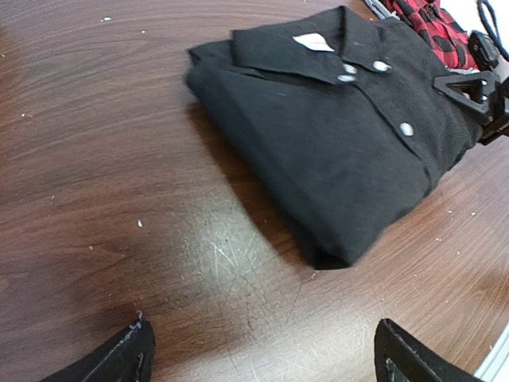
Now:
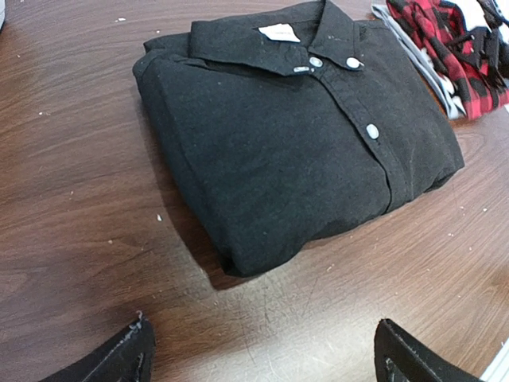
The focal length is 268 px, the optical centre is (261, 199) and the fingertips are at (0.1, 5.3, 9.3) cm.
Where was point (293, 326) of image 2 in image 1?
[276, 334]
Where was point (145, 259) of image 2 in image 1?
[125, 265]
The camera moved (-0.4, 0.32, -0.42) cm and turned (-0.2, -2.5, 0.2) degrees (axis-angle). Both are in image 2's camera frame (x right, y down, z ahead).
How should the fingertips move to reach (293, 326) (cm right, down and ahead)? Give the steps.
In image 1: (276, 334)
Lens distortion: too large to triangulate
Estimated depth: about 17.2 cm
Right of the camera: about 2.2 cm
Down from the camera: about 8.9 cm
Offset = (right, down, depth) - fingertips = (2.2, 8.9, 17.2) - (0.1, 5.3, 9.3) = (2.1, 3.6, 7.9) cm
Would the fingertips close on that exact spot? no
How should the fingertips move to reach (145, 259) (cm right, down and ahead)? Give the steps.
In image 1: (125, 265)
Lens distortion: too large to triangulate
Estimated depth: about 16.3 cm
Right of the camera: about -7.7 cm
Down from the camera: about 4.0 cm
Offset = (right, down, depth) - fingertips = (-7.7, 4.0, 16.3) - (0.1, 5.3, 9.3) = (-7.8, -1.3, 7.0) cm
Would the fingertips close on that exact spot? no
